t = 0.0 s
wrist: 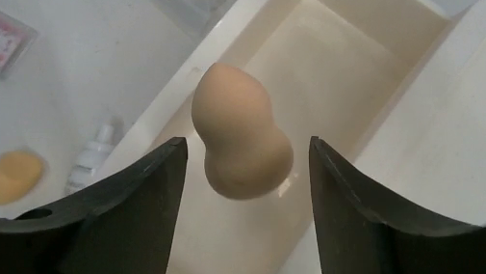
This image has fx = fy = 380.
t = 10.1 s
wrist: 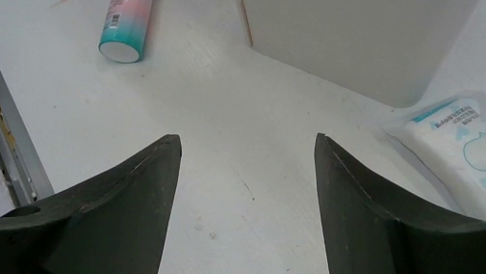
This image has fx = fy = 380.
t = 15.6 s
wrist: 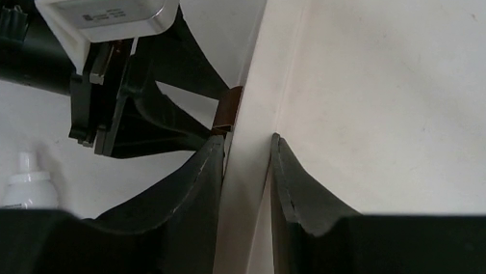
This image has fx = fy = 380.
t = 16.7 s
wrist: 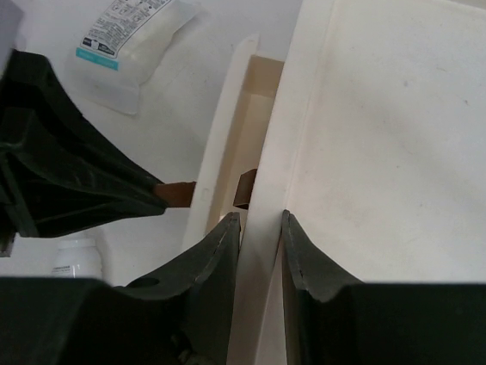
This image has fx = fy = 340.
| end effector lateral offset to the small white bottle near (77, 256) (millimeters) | left: 190 |
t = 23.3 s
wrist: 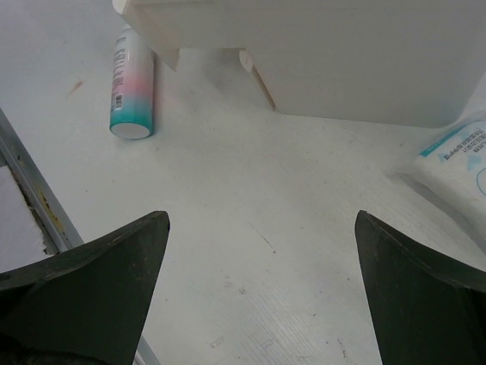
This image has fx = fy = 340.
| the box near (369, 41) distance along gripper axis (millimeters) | 122 |
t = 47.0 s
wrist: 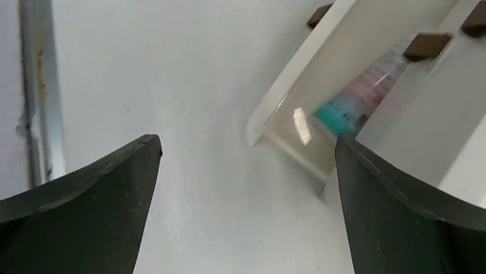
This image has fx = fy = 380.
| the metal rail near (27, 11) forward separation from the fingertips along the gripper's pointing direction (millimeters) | 250 |
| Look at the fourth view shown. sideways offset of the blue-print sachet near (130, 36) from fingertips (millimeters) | left: 157 |
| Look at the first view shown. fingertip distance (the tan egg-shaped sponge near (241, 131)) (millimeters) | 9 |
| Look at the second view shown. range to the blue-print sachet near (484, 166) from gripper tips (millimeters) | 233 |
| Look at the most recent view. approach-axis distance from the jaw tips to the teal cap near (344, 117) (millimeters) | 119 |
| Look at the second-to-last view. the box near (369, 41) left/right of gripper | right |
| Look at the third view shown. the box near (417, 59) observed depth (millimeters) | 164 |
